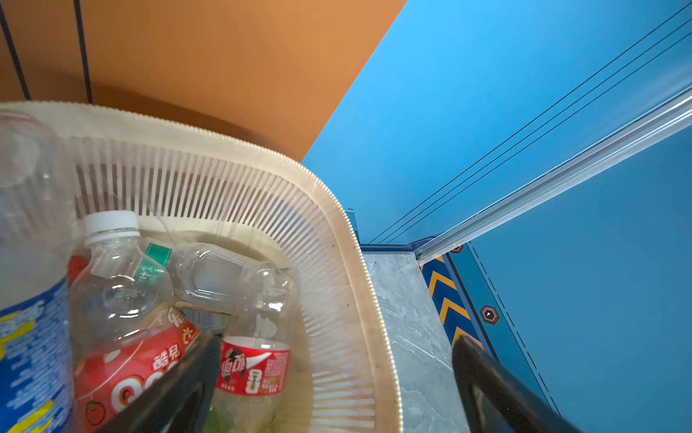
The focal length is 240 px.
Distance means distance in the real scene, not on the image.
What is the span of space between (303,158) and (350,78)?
0.116 metres

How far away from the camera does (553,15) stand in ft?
0.817

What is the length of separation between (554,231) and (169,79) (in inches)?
30.59

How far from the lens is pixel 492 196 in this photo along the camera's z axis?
0.613 metres

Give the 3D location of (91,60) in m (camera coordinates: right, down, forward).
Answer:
(-0.182, -0.105, 0.180)

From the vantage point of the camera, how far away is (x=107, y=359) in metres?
0.154

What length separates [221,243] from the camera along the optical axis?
0.274 metres

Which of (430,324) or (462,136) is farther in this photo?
(430,324)

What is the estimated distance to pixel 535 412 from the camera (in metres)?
0.060

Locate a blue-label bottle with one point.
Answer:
(30, 337)

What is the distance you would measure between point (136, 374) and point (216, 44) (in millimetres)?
227

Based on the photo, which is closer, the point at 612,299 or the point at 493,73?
the point at 493,73

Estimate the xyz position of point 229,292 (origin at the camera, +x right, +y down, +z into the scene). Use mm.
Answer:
(-111, 76, 249)

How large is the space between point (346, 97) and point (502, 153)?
34.9cm

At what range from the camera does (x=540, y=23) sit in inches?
9.94

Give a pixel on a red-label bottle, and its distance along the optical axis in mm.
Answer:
[134, 375], 156 mm

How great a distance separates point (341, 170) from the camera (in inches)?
14.58

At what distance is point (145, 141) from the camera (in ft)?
0.546

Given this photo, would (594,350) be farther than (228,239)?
Yes
